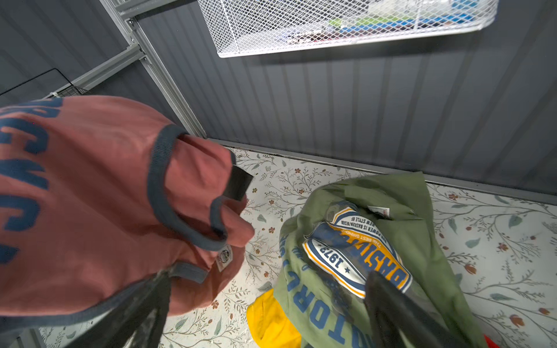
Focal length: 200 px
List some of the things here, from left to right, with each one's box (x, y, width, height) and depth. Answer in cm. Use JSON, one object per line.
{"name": "black wire basket", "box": [0, 68, 93, 31], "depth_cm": 51.7}
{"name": "white wire basket", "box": [198, 0, 300, 58], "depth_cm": 34.8}
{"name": "yellow cloth", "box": [246, 289, 55, 59], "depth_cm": 29.3}
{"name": "green shirt", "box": [274, 173, 212, 175], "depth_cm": 24.1}

